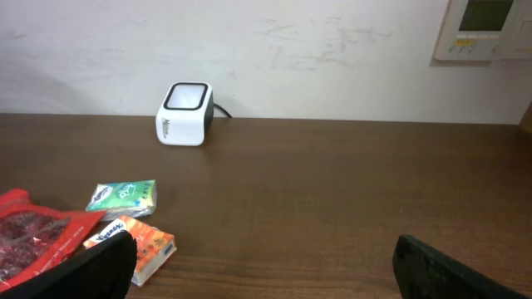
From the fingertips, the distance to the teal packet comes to 29.5 cm.
